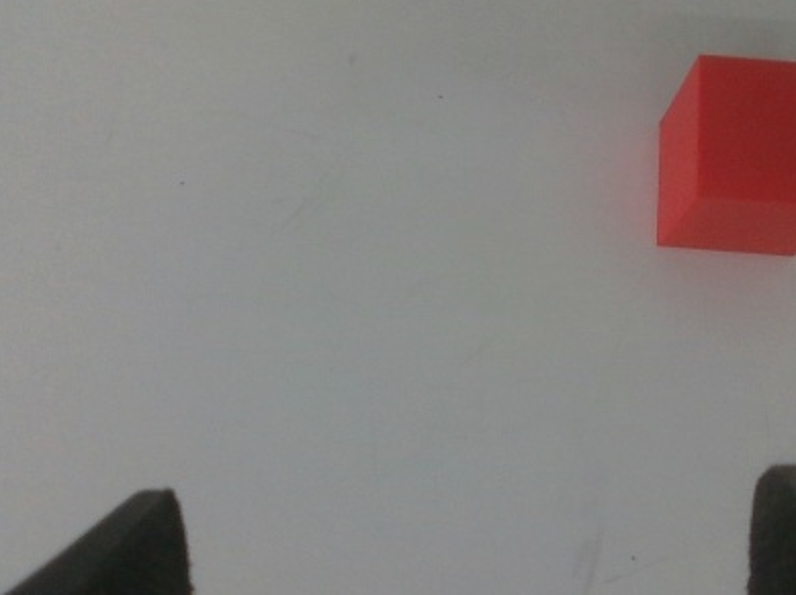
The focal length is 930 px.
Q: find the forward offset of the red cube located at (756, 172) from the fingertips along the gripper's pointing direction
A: Roughly 18.6 cm.
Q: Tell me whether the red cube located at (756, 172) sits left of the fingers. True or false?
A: False.
